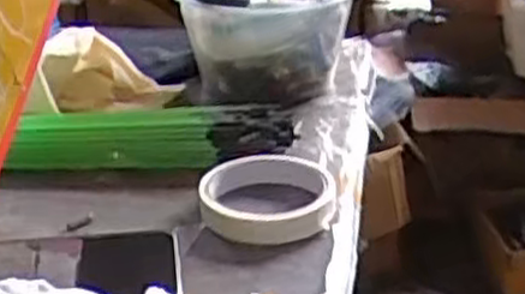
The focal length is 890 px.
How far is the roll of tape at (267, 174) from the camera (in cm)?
59.1
